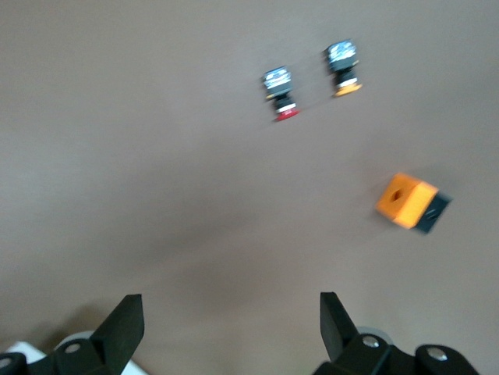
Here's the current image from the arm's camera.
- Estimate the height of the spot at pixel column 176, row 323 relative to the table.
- Roughly 0.0 centimetres
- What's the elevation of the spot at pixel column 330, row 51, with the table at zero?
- Roughly 1.7 centimetres
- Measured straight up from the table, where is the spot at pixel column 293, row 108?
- Roughly 2.6 centimetres
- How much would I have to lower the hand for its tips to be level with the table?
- Roughly 37.7 centimetres
